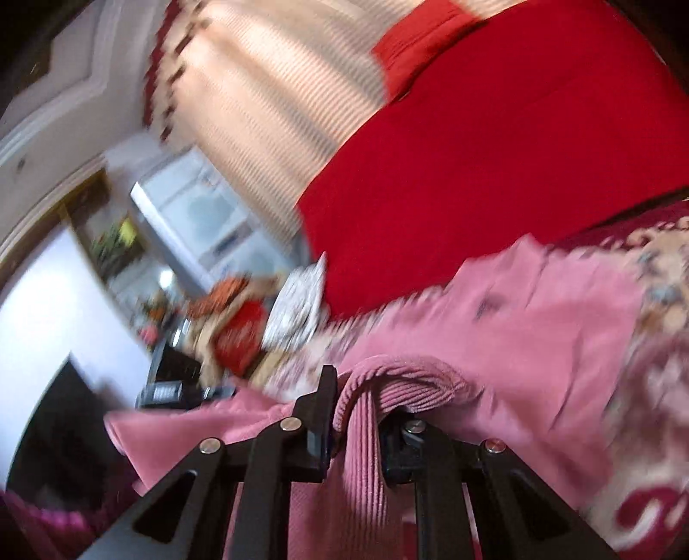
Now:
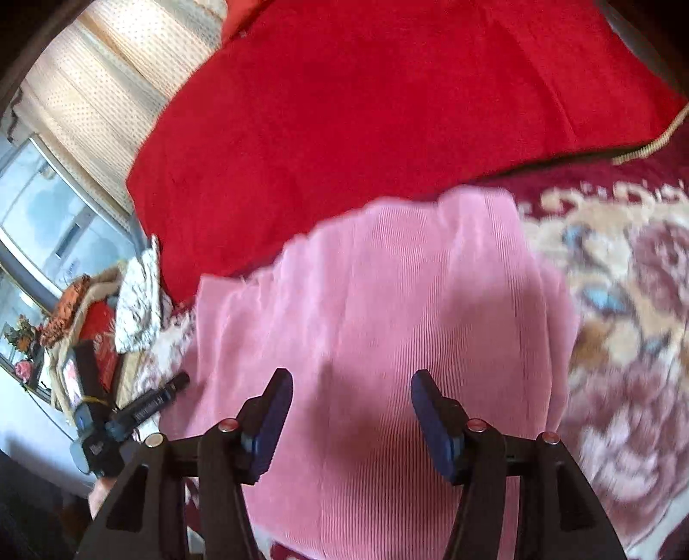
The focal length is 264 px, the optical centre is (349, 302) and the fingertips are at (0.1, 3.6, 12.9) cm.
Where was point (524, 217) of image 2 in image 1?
[614, 251]
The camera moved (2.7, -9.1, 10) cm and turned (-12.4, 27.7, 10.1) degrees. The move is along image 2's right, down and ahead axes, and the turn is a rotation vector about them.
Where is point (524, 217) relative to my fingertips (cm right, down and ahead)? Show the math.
Match in image 1: (614, 251)
Lens distortion: too large to triangulate
Depth by eye ≈ 21.4 cm
Right of the camera ≈ 17.7 cm
Down from the camera ≈ -8.5 cm
From the fingertips = (right, down, depth) − fingertips = (17.7, -8.5, 21.4) − (0.1, 3.6, 12.9) = (17.6, -12.1, 8.5) cm
Would the fingertips close on that exact spot? no
